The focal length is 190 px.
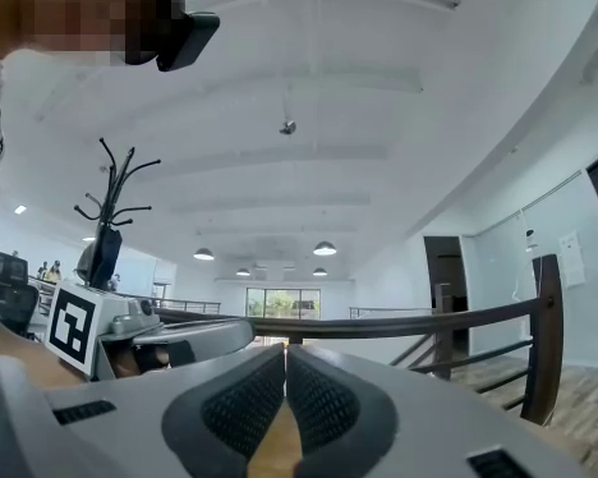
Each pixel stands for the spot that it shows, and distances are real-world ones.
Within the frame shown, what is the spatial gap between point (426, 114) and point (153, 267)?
888.5 cm

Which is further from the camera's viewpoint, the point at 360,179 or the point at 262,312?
the point at 262,312

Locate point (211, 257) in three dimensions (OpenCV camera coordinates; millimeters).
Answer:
(-2630, 550, 5439)

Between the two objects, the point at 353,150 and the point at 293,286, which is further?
the point at 293,286

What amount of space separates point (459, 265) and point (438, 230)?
461.1 cm

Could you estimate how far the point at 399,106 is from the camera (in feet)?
8.922

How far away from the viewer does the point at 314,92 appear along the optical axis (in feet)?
8.546

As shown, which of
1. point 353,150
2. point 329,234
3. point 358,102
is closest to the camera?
point 358,102

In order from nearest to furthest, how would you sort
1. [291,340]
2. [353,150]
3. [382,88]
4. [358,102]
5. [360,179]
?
[291,340] → [382,88] → [358,102] → [353,150] → [360,179]

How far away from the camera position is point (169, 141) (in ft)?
10.559

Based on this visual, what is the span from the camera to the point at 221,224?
6234 millimetres

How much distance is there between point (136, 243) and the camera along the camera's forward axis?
210.57 inches

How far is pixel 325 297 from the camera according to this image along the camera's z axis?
7.825 m

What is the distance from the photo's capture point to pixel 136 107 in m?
2.340

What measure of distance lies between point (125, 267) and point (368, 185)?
8928 millimetres

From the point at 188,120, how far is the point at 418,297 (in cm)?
549.3

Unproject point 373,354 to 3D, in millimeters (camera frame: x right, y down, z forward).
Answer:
(974, 1457, 2168)

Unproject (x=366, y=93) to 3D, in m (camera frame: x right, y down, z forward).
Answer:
(1.073, -2.255, 2.578)

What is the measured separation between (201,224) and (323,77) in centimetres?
569.8

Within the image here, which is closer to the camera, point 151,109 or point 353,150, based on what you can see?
point 151,109

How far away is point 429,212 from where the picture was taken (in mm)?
2571

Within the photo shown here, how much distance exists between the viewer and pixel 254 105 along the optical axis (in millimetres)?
2777

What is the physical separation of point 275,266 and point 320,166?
4.730 metres
